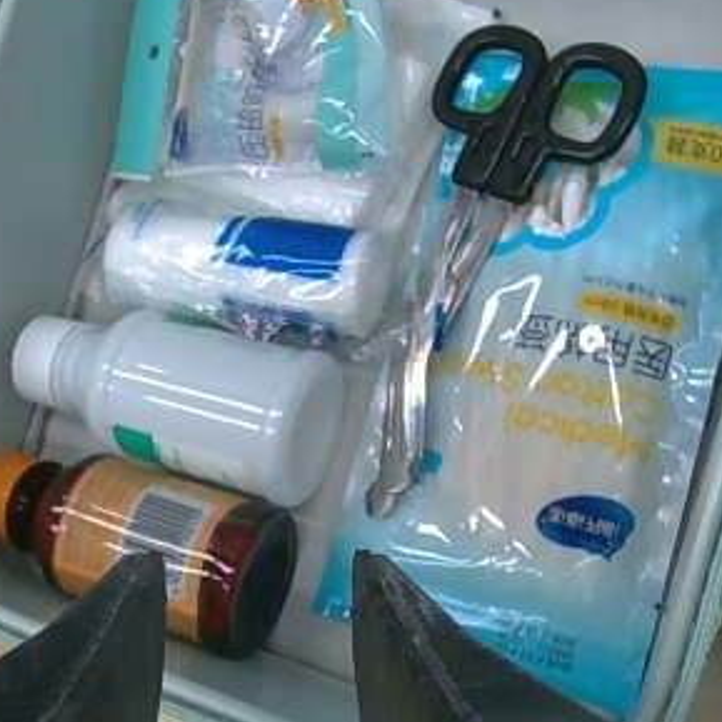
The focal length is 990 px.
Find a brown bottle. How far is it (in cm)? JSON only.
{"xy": [121, 518], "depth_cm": 27.6}
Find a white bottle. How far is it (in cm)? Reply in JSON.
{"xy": [181, 395], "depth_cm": 27.6}
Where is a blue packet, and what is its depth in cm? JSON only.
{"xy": [605, 443], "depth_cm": 25.7}
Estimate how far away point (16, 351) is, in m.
0.31
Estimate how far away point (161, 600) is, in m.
0.14
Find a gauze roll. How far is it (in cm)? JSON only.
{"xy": [243, 263], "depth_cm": 27.9}
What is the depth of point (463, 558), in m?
0.27
